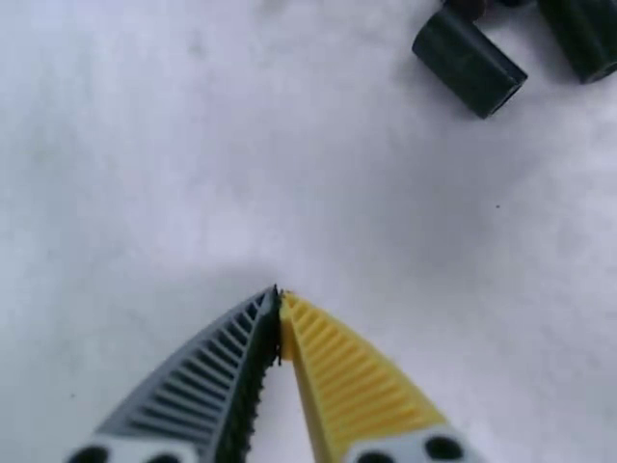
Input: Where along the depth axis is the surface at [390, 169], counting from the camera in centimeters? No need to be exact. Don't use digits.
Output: fourteen centimetres
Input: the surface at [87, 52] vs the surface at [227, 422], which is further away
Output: the surface at [87, 52]
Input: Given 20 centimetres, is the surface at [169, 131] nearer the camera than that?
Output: yes
